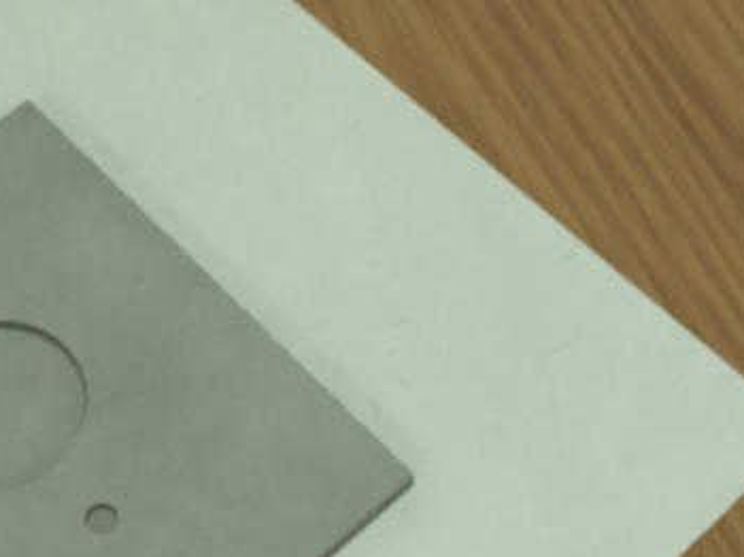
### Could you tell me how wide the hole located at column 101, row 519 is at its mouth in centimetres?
0.9 centimeters

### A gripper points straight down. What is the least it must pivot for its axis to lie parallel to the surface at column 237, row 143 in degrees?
90 degrees

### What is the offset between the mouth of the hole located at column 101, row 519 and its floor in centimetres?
0.4 centimeters

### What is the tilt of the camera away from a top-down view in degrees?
29 degrees

